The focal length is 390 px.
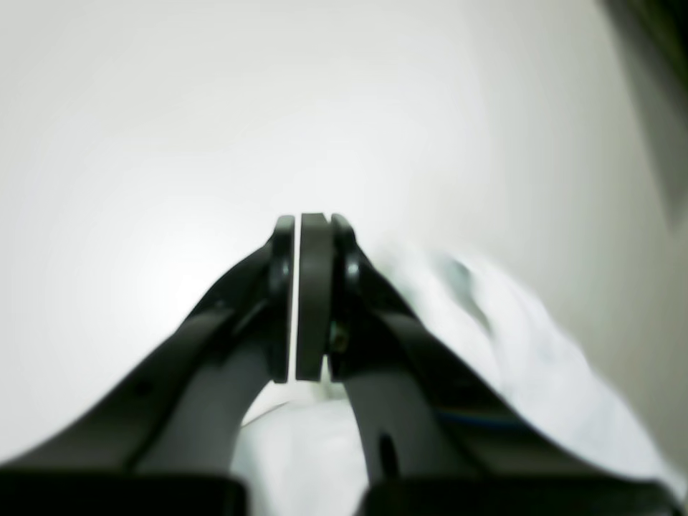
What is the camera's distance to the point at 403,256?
1.002ft

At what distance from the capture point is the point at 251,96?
0.957 feet

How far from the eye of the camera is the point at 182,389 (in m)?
0.06

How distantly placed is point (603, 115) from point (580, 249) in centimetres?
18.3

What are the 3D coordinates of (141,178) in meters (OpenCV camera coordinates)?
(-0.132, -0.052, 0.245)

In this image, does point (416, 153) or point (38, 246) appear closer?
point (38, 246)

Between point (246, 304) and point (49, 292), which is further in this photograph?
point (49, 292)

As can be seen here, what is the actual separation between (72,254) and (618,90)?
586mm

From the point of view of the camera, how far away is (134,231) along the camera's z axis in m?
0.23

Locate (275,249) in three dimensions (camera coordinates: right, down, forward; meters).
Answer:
(-0.017, -0.002, 0.097)

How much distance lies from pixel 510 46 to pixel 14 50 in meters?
0.45

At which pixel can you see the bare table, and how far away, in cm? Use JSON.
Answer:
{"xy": [63, 144], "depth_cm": 23.1}

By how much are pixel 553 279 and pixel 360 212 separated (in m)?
0.19

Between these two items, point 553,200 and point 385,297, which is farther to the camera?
point 553,200

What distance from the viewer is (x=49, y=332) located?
0.20 meters

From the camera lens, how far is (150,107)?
10.17 inches

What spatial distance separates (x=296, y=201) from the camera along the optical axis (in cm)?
28.4

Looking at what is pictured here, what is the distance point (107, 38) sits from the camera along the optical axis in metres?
0.26
